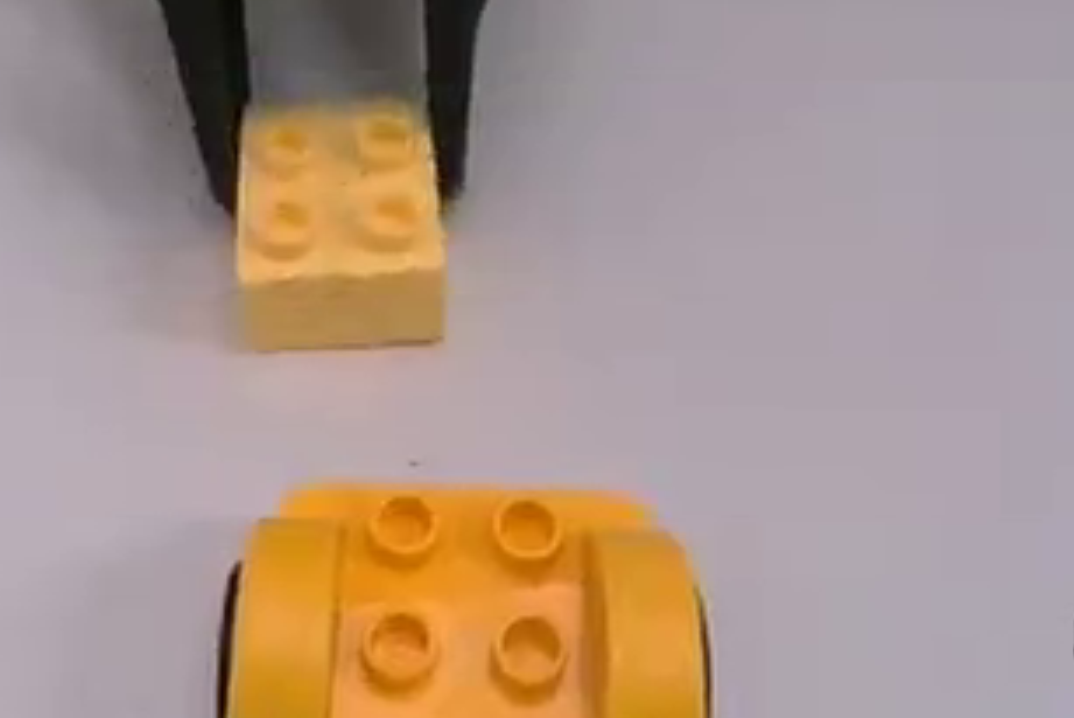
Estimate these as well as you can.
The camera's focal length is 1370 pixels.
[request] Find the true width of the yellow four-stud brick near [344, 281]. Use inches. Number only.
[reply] 1.2
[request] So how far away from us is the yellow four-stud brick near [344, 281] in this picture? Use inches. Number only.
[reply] 8.4
